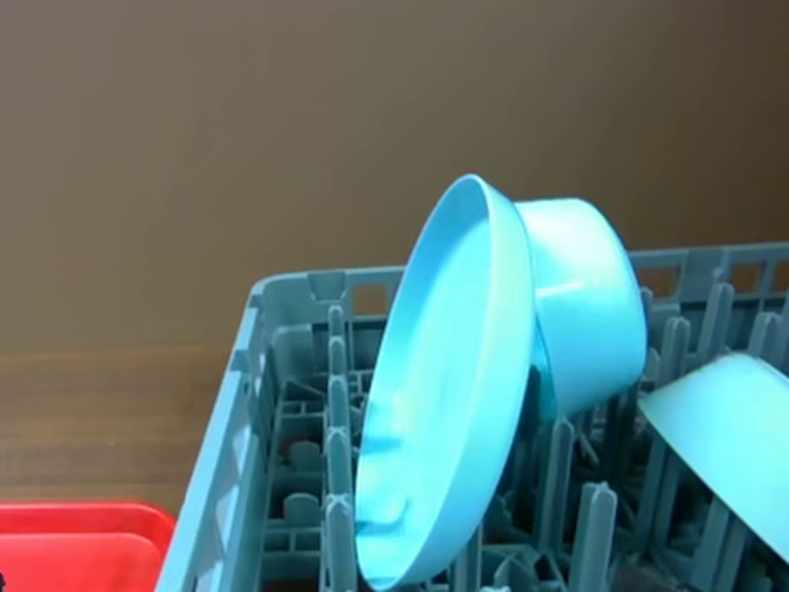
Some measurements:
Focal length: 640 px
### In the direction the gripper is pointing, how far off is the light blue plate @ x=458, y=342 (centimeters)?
23.4 cm

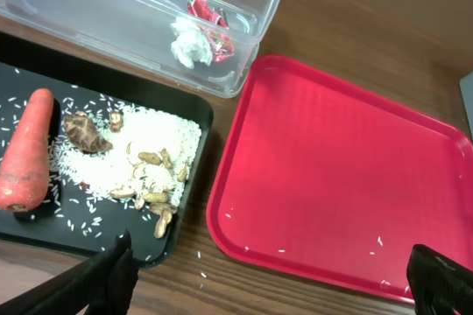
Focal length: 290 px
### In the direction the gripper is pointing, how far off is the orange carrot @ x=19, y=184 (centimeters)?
12.7 cm

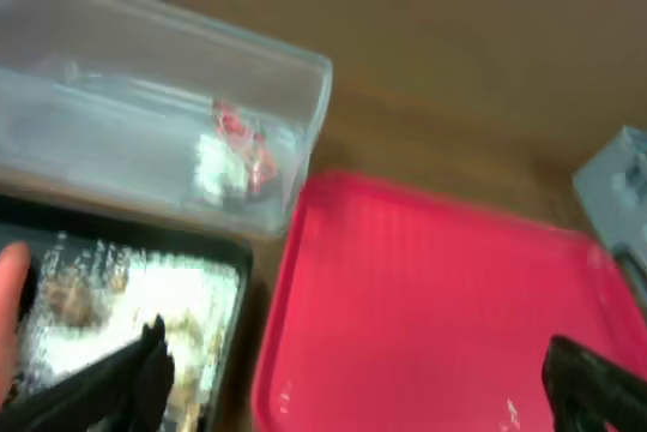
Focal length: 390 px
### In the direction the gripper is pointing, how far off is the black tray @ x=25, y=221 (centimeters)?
20.7 cm

